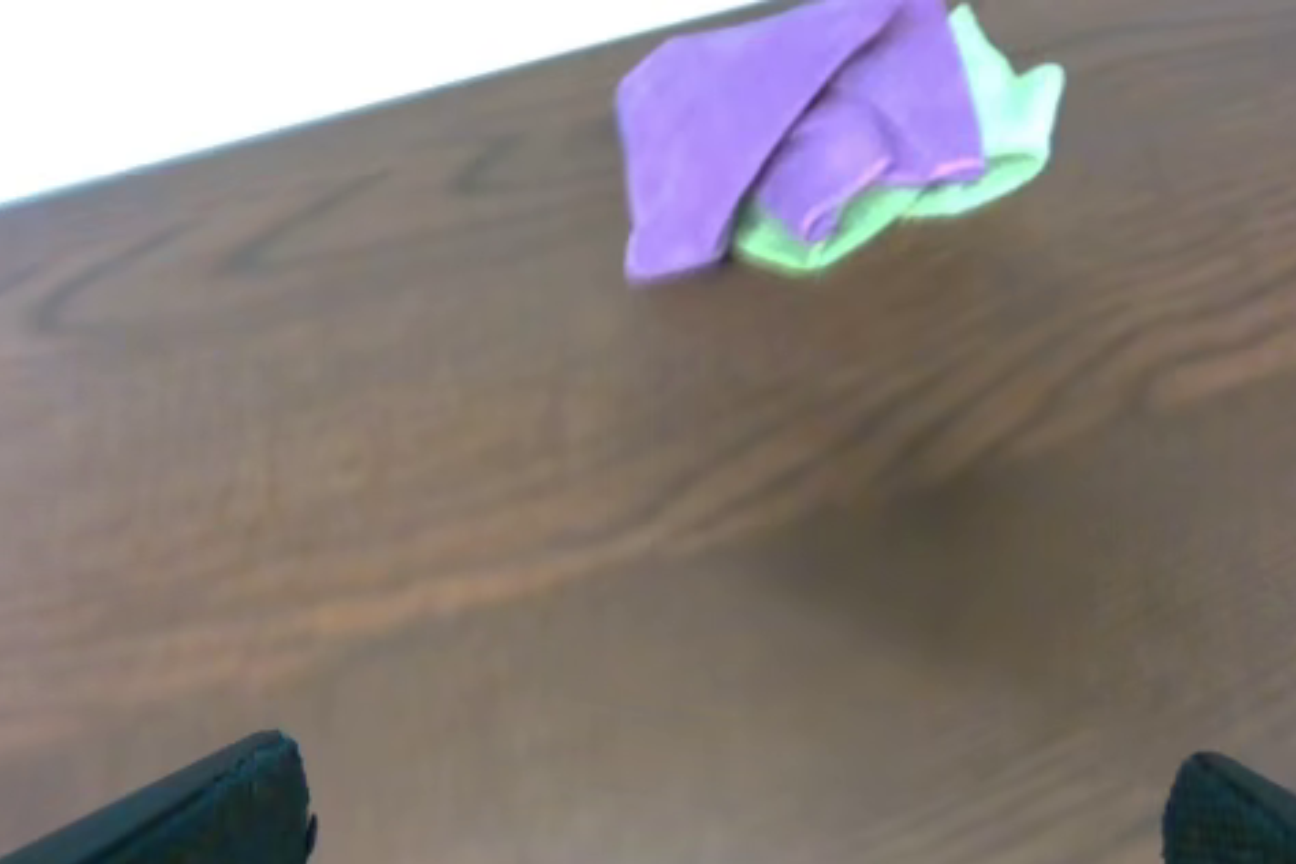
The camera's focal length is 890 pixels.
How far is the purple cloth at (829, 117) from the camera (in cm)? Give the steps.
True span ≈ 17.3 cm
Endpoints: (626, 169), (965, 83)
Span in pixels = √((965 - 626)² + (169 - 83)²) = 350 px
Depth = focal length · true span / span in pixels = 890 · 17.3 / 350 = 44.0 cm
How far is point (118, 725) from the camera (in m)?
0.362
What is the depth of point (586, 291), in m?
0.448
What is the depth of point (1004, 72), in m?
0.457
